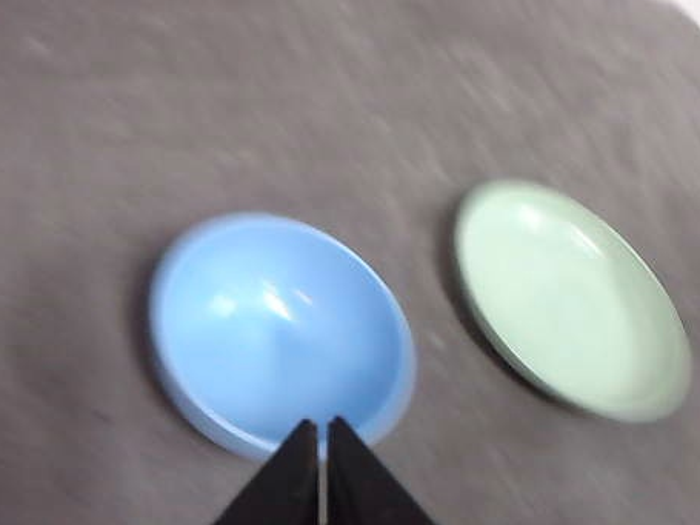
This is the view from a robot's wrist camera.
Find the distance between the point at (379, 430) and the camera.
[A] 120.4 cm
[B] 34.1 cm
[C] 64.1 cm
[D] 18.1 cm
[B] 34.1 cm
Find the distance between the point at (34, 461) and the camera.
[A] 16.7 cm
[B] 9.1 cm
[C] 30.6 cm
[C] 30.6 cm
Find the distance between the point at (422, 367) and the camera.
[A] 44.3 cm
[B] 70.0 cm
[A] 44.3 cm
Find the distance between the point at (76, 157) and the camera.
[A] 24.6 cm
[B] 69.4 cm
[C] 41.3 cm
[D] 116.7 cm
[C] 41.3 cm
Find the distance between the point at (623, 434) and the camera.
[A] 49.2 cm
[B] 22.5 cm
[A] 49.2 cm
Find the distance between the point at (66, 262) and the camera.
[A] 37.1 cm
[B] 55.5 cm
[A] 37.1 cm
